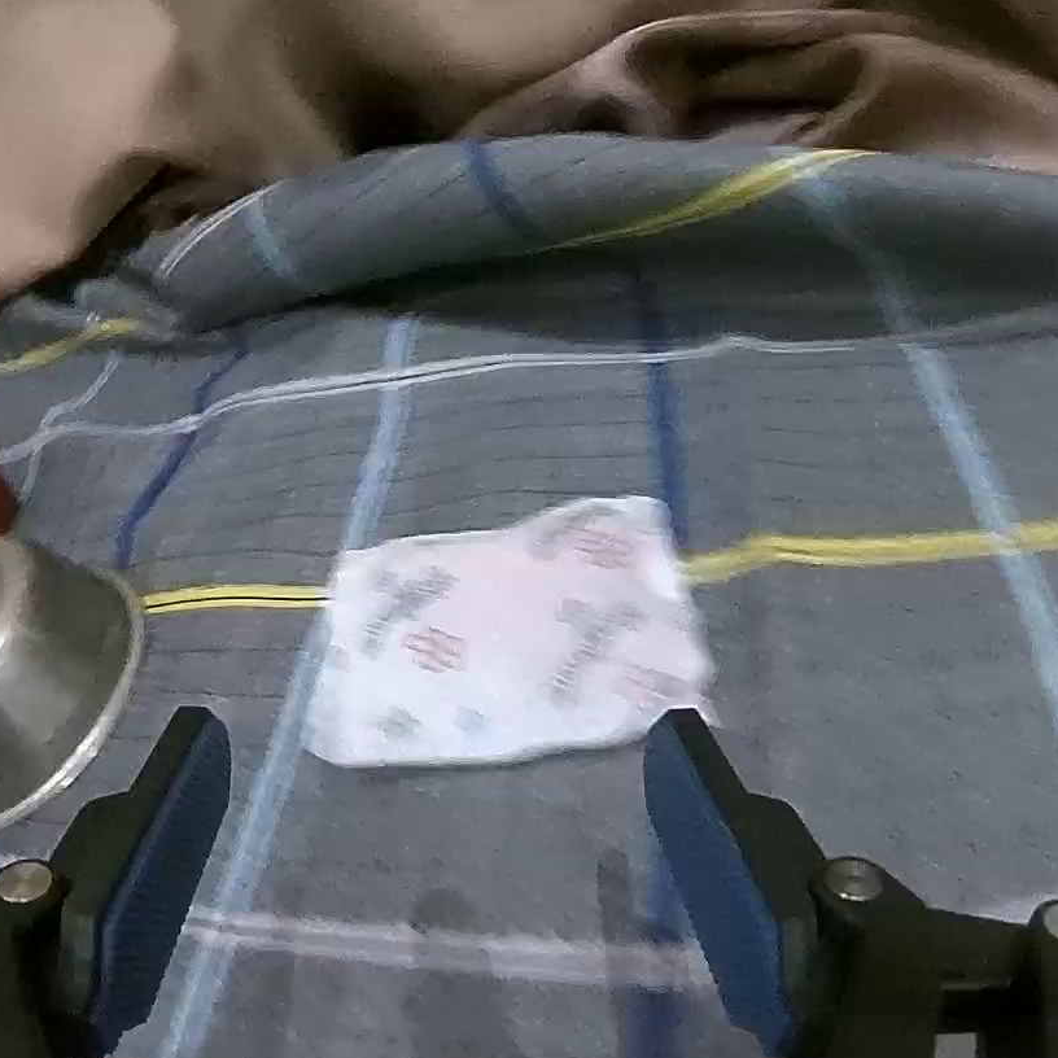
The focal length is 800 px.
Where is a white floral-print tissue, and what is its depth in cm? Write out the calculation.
Position in the image: (551, 633)
Opposite edges: (318, 684), (690, 601)
Size in pixels = √((690 − 318)² + (684 − 601)²) = 381 px
Physical size ≈ 10.2 cm
Depth = focal length × physical size / size in pixels = 800 × 10.2 / 381 = 21.4 cm
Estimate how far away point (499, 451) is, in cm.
27.8
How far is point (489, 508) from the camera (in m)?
0.26
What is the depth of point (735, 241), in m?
0.26
